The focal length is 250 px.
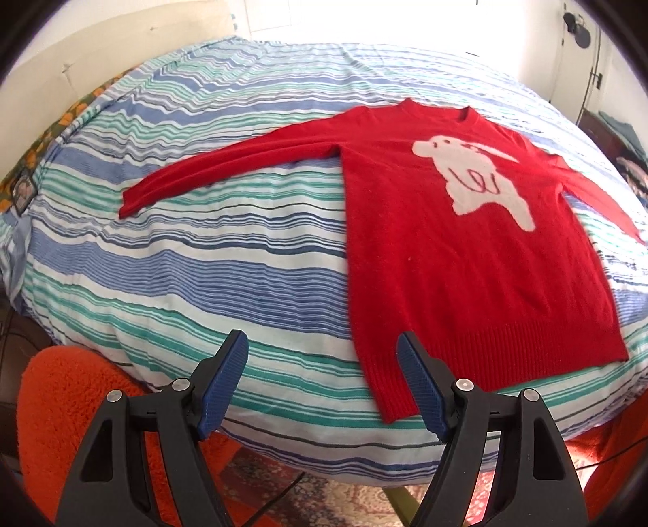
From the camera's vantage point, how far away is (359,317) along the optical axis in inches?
6.73

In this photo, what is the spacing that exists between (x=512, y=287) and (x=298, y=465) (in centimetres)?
21.6

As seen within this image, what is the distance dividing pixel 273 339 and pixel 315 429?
6.7 cm

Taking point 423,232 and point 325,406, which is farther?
point 423,232

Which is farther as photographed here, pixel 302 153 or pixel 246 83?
pixel 246 83

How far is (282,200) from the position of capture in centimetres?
25.2

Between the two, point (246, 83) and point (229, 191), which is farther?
point (246, 83)

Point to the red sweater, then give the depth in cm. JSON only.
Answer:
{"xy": [466, 264], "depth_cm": 18.6}

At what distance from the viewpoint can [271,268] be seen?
20.1 cm

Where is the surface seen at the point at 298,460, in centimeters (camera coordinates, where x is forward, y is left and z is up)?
(12.4, 1.4, -12.3)

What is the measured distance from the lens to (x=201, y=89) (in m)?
0.500

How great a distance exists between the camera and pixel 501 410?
5.6 centimetres

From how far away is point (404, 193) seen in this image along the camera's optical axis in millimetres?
238

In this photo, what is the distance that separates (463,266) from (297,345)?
14.8cm

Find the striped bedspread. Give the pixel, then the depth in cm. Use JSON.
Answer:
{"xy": [203, 251], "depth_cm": 21.6}

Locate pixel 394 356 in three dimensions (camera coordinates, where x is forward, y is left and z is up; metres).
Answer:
(0.151, -0.048, -0.058)

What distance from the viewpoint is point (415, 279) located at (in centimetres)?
18.1

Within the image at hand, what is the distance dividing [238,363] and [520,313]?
0.208 meters

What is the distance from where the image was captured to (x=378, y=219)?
0.714ft
